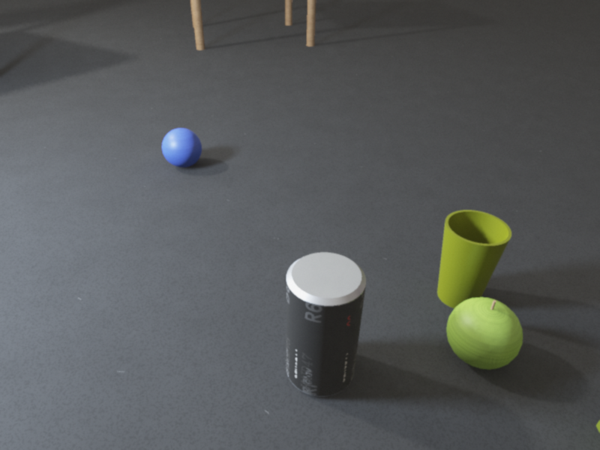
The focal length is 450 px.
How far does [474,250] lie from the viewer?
0.455m

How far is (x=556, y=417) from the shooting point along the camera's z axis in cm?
40.1

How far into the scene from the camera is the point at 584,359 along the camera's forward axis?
0.456 m

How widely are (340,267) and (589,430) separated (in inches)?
10.29

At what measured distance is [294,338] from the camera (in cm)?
38.4

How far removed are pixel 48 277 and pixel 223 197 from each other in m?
0.269

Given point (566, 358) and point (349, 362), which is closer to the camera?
point (349, 362)

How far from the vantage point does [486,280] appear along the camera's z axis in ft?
1.590

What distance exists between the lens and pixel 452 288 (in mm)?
498

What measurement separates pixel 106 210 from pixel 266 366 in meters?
0.379

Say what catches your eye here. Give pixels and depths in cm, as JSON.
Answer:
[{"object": "cup", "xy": [469, 257], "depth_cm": 46.2}, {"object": "can", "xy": [323, 322], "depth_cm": 35.6}, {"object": "ball", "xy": [181, 147], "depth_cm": 74.7}]

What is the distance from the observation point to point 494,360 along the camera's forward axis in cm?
41.2

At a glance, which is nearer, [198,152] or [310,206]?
[310,206]

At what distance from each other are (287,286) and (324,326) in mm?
44

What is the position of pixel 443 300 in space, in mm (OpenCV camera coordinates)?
(166, 87, 518)

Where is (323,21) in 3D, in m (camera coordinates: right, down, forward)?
(0.104, -0.895, 1.975)

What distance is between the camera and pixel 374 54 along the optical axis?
58.94 inches

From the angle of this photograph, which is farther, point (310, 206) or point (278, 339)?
point (310, 206)
